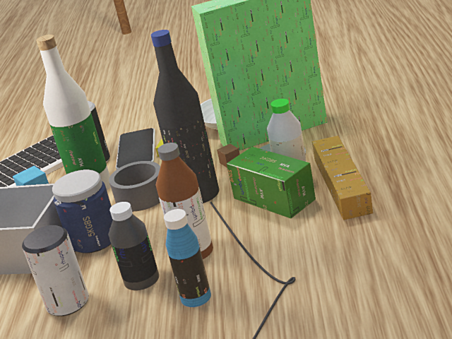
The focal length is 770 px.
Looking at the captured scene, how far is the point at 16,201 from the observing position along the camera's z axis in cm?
134.3

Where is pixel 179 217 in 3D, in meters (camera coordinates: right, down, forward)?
(-0.063, 0.064, 1.041)

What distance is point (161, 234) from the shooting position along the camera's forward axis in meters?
1.275

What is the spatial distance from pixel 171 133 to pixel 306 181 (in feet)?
0.772

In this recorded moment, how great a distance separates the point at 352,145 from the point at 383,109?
0.150m

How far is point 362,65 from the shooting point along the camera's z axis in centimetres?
172.1

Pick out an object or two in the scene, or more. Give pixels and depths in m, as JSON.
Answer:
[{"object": "box", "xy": [259, 65], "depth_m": 1.416}, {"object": "cube", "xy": [227, 154], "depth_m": 1.415}]

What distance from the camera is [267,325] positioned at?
3.394ft

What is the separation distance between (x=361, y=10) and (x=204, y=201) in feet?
3.049

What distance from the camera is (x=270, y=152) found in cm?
129.8

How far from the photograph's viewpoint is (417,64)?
5.478ft

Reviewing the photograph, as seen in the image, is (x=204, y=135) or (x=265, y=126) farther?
(x=265, y=126)

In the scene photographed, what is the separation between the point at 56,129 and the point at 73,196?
20.0 centimetres

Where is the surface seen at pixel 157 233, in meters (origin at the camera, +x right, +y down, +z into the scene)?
(-0.113, 0.106, 1.281)

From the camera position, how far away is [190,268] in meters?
1.064

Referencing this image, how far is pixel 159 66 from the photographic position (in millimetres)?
1242

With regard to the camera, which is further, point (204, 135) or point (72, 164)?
point (72, 164)

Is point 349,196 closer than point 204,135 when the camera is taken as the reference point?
Yes
